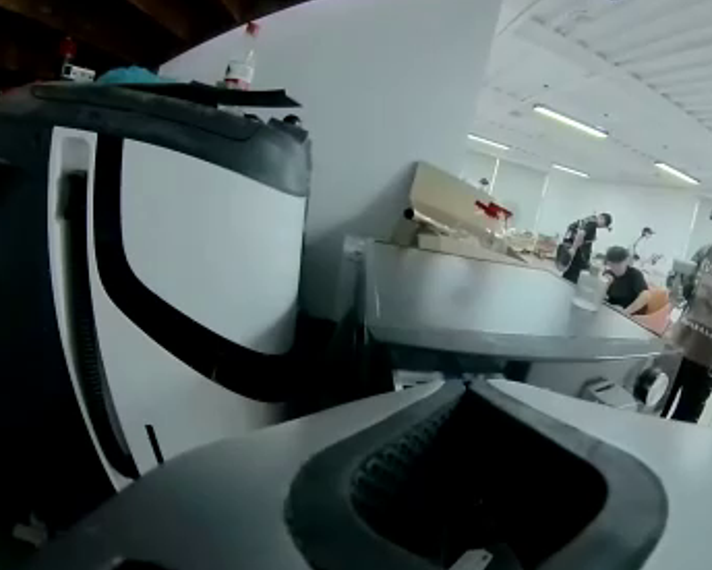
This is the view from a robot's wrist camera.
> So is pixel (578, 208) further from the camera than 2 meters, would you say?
Yes.
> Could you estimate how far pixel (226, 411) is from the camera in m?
0.52 meters.
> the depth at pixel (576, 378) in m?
0.36 meters.
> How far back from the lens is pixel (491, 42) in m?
1.36 meters.
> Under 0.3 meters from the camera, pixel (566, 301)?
No.
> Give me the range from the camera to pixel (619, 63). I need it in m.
1.65 meters.
